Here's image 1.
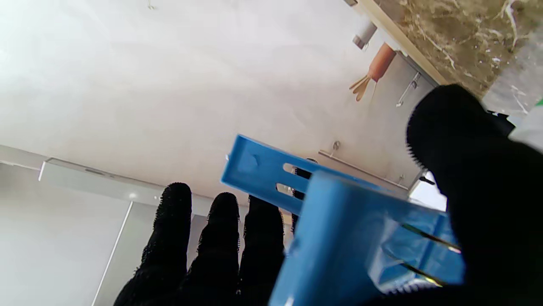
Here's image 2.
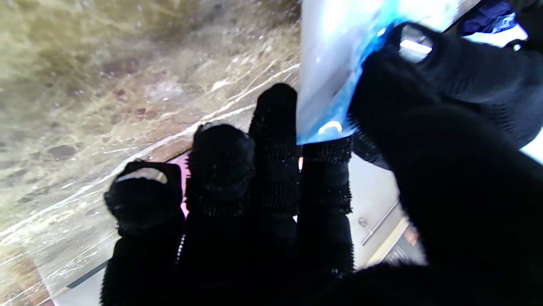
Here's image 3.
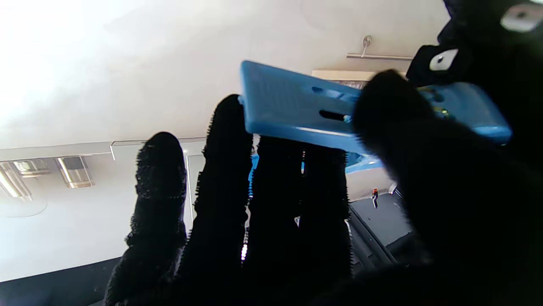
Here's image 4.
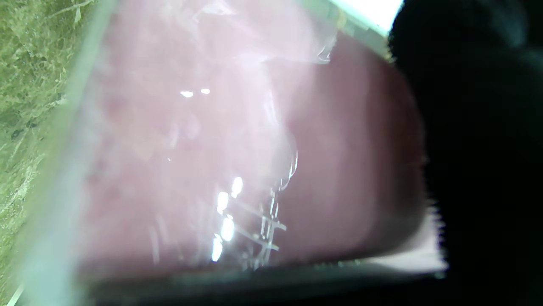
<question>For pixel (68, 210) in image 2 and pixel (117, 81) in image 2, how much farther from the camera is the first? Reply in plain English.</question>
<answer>Measured from the camera, pixel (68, 210) in image 2 sits behind pixel (117, 81) in image 2 by 6.0cm.</answer>
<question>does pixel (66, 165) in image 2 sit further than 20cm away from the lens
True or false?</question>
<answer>False.</answer>
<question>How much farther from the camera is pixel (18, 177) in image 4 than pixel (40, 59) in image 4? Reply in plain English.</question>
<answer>Relative to the camera, pixel (18, 177) in image 4 is deeper than pixel (40, 59) in image 4 by 3.8cm.</answer>
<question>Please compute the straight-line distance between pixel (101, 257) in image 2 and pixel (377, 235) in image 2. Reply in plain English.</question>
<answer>Pixel (101, 257) in image 2 and pixel (377, 235) in image 2 are 72.0cm apart.</answer>
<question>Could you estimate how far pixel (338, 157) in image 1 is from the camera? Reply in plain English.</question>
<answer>Along the camera's viewing axis, pixel (338, 157) in image 1 is 77.7cm out.</answer>
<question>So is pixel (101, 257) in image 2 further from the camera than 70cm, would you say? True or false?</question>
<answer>False.</answer>
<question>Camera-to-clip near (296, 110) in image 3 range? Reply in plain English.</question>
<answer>The image puts the clip near (296, 110) in image 3 at a depth of 9.3cm.</answer>
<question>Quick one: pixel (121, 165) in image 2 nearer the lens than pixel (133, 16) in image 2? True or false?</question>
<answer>False.</answer>
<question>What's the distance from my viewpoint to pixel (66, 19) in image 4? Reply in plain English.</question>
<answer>The estimated depth of pixel (66, 19) in image 4 from the camera is 21.4cm.</answer>
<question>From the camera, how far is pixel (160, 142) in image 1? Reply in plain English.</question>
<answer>The depth of pixel (160, 142) in image 1 is 56.3cm.</answer>
